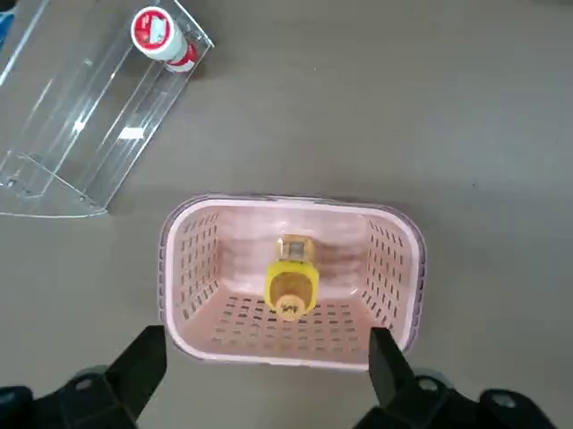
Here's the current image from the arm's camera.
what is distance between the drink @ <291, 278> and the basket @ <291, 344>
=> 118 millimeters
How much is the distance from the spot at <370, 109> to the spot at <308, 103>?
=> 95 millimeters
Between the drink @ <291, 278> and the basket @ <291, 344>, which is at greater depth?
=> the basket
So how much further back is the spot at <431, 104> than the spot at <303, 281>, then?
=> 146 millimeters
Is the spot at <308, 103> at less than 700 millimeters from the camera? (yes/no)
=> yes
